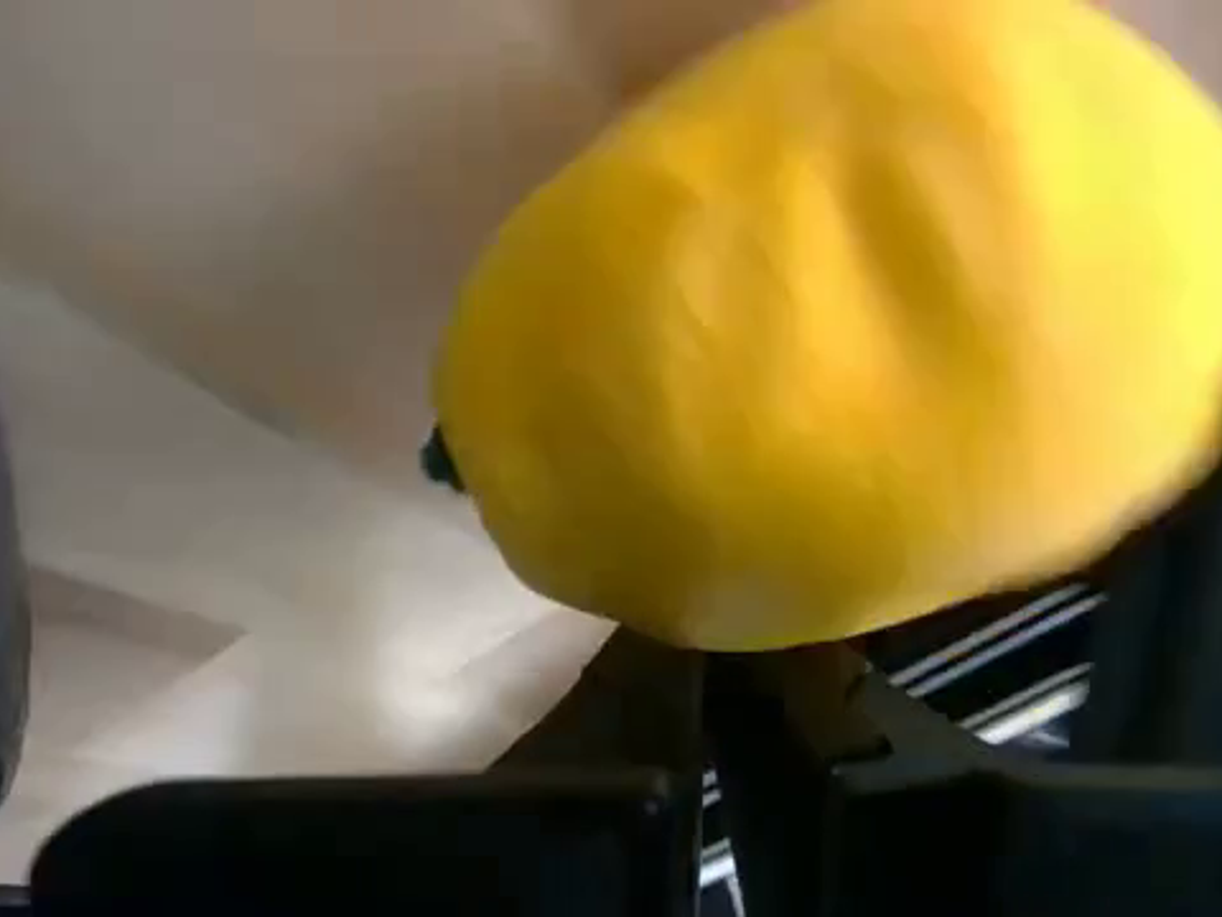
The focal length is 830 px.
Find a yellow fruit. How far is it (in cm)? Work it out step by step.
Pixel: (879, 317)
Edges: (723, 50), (993, 590)
Size in the image = sqrt((993 - 723)^2 + (590 - 50)^2) = 604 px
Real size: about 5.3 cm
Distance = focal length * real size / size in the image = 830 * 5.3 / 604 = 7.3 cm
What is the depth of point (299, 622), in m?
0.13
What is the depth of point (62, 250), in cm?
7.7
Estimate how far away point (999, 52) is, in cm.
6.2
